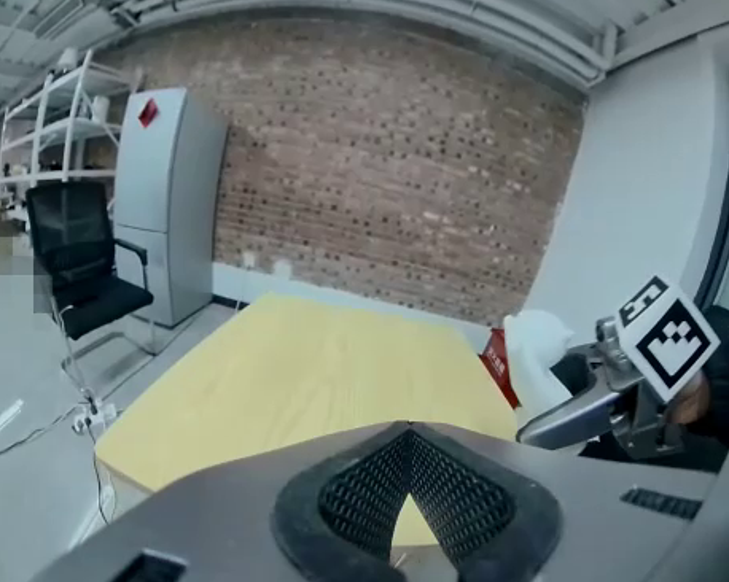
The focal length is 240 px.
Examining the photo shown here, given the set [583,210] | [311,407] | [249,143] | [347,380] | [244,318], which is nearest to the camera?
[311,407]

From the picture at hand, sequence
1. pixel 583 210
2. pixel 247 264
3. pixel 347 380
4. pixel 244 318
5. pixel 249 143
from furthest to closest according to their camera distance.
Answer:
pixel 247 264
pixel 249 143
pixel 583 210
pixel 244 318
pixel 347 380

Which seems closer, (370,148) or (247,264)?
(370,148)

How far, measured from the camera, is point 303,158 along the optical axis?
1581 mm

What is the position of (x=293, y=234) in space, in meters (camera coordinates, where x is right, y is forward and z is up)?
(-0.526, 1.760, 0.416)

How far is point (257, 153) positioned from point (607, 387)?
6.811ft

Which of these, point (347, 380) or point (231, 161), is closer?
point (347, 380)

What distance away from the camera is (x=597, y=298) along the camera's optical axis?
100.7 centimetres

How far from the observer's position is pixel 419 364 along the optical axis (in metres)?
0.491

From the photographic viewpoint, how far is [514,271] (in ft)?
5.440

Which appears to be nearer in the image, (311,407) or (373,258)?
(311,407)

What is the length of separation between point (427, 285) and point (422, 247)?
297 millimetres

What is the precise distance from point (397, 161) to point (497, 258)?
40.42 inches

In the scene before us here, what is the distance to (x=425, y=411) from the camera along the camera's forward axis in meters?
0.365

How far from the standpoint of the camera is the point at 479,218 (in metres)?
1.572

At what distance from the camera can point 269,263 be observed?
1.849 metres

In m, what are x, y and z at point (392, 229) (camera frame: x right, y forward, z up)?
(0.191, 1.676, 0.439)

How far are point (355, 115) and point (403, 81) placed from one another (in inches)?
15.85

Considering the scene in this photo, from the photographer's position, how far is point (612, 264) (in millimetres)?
928

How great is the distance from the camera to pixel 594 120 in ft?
3.522

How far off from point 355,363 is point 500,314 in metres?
1.747

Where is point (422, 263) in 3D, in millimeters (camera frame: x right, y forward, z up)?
(424, 1726, 210)

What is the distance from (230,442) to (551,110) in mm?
2388
